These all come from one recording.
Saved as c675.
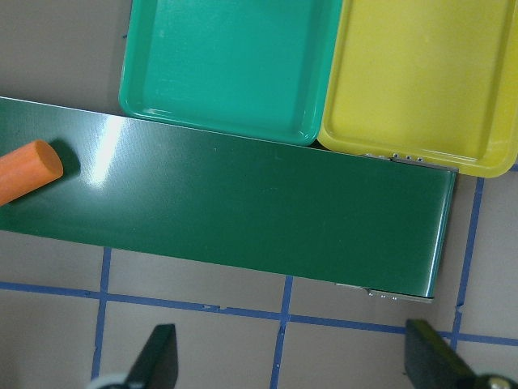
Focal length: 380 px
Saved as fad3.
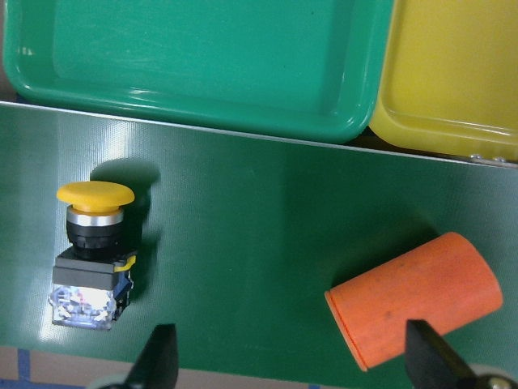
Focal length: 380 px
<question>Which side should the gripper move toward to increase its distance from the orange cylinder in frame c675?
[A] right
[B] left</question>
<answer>A</answer>
